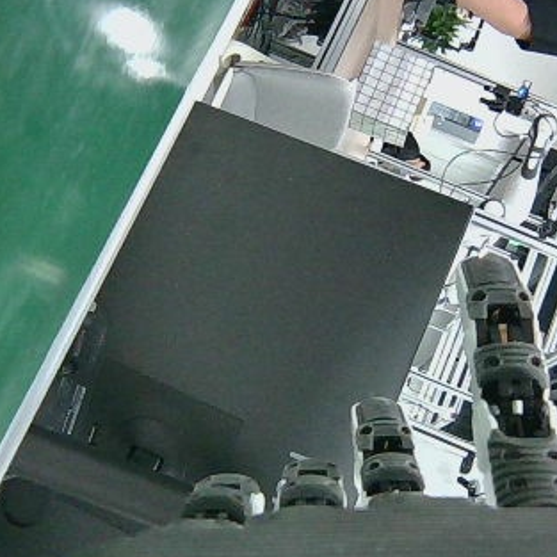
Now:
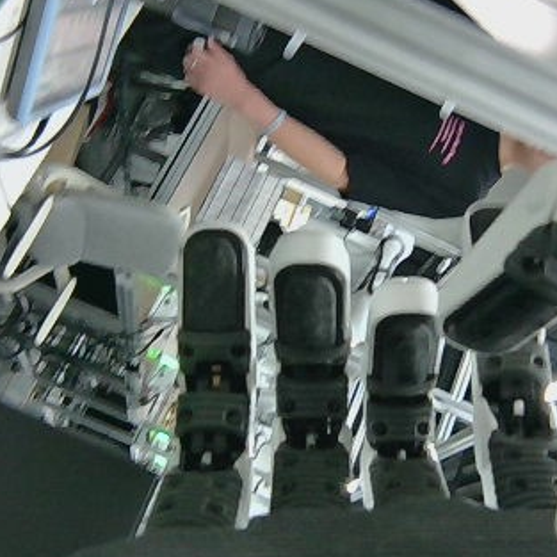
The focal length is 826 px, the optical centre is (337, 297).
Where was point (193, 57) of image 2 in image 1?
out of view
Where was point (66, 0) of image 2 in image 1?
out of view
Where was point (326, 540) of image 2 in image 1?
on the gripper
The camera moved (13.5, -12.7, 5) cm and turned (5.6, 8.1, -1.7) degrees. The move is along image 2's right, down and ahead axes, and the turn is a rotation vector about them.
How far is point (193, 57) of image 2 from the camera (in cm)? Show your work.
Same point in image 1: out of view, so can't triangulate
Depth ≈ 153.0 cm
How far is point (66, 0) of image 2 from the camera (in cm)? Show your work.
Same point in image 1: out of view, so can't triangulate
Depth ≈ 101.2 cm
